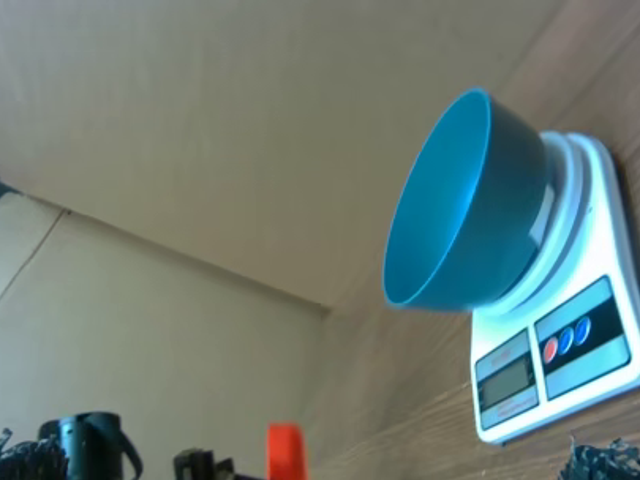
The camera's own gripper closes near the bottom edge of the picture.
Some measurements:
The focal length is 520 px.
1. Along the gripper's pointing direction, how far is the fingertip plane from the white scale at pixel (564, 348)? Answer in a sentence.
Moving straight along its axis, the tool tip reaches the level of the white scale at pixel (564, 348) after 195 mm.
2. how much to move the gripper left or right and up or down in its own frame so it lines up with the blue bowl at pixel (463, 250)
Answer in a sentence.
The in-plane displacement from the gripper axis to the blue bowl at pixel (463, 250) amounts to 88 mm to the right and 40 mm down.
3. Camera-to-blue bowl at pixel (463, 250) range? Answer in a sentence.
The blue bowl at pixel (463, 250) is at a depth of 311 mm.
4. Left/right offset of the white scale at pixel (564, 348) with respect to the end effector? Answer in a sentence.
Taken left-right from the claw, the white scale at pixel (564, 348) is located 149 mm to the right.
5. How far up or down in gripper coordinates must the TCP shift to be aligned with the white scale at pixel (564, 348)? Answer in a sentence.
The up/down move of the end effector in its own frame that lines it up with the white scale at pixel (564, 348) is 94 mm down.
